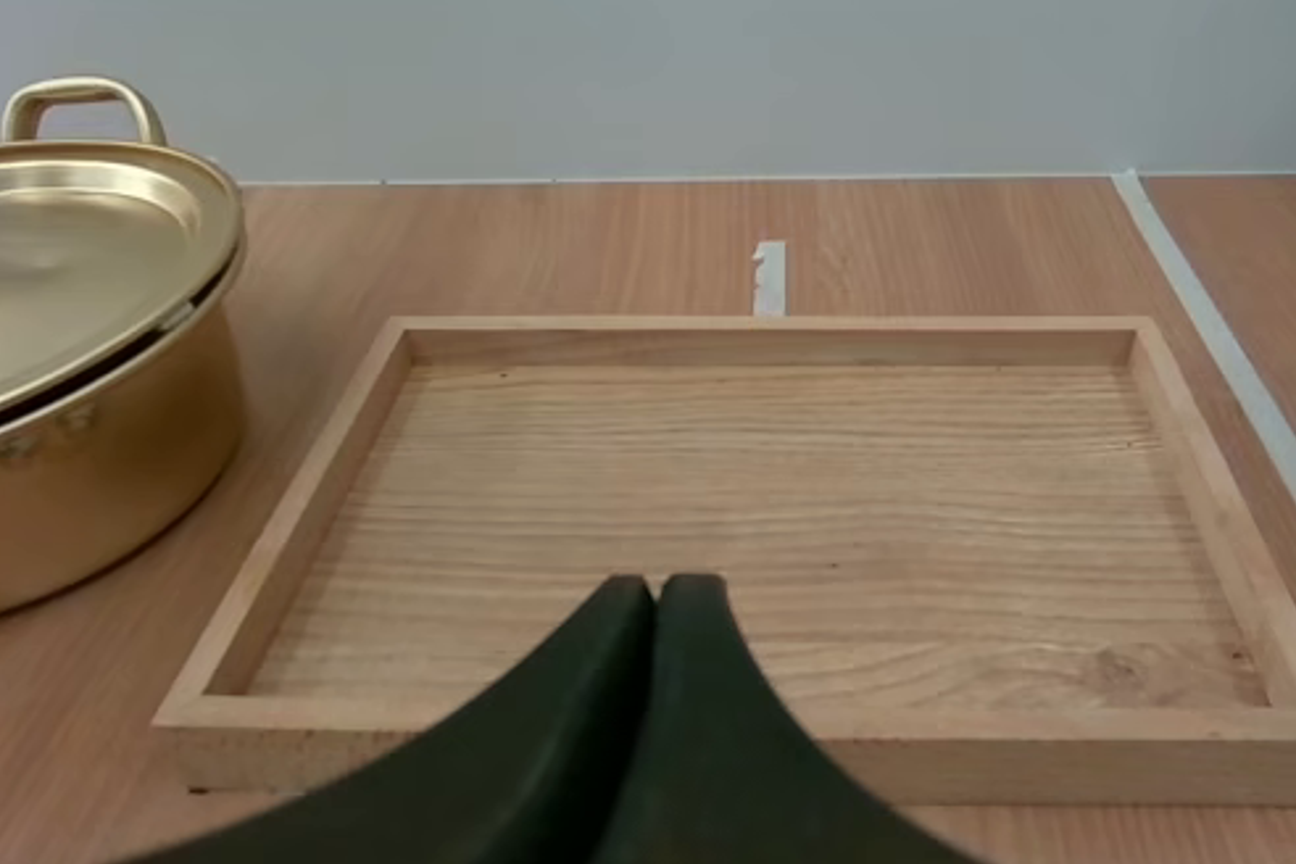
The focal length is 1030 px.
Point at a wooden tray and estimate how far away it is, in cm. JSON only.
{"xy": [975, 528], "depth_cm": 28.7}
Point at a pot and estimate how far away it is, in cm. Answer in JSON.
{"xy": [80, 254], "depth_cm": 29.2}
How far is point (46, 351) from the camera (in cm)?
25.5
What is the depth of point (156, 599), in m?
0.281
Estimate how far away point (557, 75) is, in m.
0.454
